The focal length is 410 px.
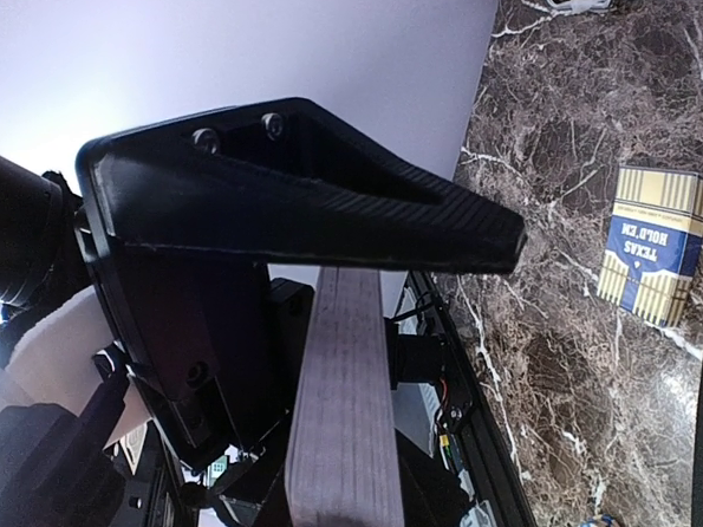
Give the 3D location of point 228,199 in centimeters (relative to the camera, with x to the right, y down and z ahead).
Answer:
(-2.2, -1.2, 7.0)

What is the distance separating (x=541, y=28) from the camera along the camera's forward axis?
1.109 ft

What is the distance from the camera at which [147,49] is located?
0.45m

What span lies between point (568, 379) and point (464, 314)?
200 millimetres

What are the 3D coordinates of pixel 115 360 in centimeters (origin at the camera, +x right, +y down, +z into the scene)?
(-7.0, 2.9, 10.4)

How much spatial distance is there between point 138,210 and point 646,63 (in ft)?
1.04

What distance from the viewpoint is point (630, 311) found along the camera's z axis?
8.30 inches

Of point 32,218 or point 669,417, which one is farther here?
point 669,417

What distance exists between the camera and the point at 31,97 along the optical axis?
44.4 centimetres

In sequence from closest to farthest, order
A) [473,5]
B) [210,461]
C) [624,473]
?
[210,461] < [624,473] < [473,5]

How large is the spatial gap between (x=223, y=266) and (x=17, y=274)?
0.294 ft

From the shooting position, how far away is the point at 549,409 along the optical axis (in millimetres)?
297

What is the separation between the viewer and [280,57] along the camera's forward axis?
479mm

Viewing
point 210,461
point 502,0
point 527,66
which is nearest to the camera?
point 210,461

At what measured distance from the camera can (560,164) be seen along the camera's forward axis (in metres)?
0.32

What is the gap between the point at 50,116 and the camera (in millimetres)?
465

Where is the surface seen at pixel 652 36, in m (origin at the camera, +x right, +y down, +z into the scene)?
(0.215, -0.161, 0.201)

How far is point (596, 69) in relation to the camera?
0.27 meters

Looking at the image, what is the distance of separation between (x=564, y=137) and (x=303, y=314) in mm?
308

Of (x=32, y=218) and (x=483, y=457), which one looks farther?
(x=483, y=457)

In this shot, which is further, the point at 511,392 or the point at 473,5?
the point at 473,5

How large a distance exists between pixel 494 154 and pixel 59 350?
448 millimetres

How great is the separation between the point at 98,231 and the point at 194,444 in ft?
0.22
